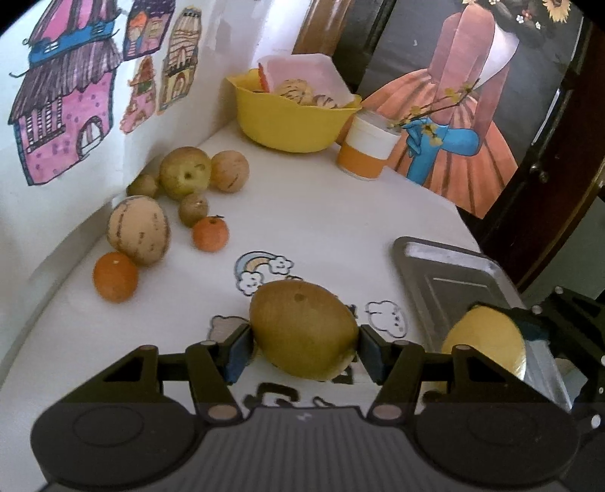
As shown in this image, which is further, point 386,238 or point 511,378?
point 386,238

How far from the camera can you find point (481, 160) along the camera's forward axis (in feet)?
2.38

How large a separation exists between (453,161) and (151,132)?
0.83 m

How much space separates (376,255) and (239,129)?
0.33 m

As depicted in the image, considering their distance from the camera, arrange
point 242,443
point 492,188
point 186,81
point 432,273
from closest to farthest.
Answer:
point 242,443 < point 186,81 < point 432,273 < point 492,188

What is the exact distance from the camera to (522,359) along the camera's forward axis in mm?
113

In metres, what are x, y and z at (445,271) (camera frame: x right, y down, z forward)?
(0.174, 0.013, 0.318)

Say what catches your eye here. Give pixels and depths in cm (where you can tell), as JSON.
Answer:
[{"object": "orange-and-white cup", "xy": [367, 151], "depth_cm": 41.0}, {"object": "striped melon", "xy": [138, 229], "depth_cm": 15.7}, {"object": "green apple-like fruit", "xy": [184, 172], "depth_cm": 22.0}, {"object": "metal tray", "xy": [446, 273], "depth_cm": 31.7}, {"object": "yellow bowl", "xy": [291, 121], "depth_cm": 34.7}, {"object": "lemon", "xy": [486, 348]}]

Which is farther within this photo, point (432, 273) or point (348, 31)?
point (348, 31)

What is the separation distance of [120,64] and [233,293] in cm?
18.0

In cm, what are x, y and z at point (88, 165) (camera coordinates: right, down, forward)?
(-13.7, -6.1, 13.1)

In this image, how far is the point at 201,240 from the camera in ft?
0.68

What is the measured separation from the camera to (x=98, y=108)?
0.12 m

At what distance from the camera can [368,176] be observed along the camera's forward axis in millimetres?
441

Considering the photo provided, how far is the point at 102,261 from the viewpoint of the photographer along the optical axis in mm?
143

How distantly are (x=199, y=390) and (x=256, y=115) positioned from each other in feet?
1.23

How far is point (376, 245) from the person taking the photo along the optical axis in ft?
1.02

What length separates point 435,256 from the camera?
0.33 metres
